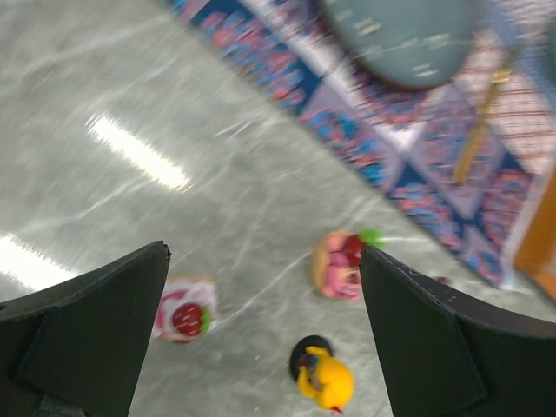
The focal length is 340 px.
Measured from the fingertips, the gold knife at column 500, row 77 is 42.8 cm away.
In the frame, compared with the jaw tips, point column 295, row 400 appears lower.
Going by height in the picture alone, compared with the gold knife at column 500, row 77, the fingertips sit lower.
